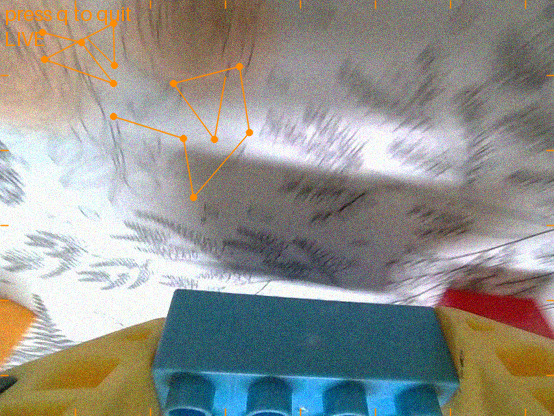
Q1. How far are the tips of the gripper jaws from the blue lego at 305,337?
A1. About 1.4 cm straight-line.

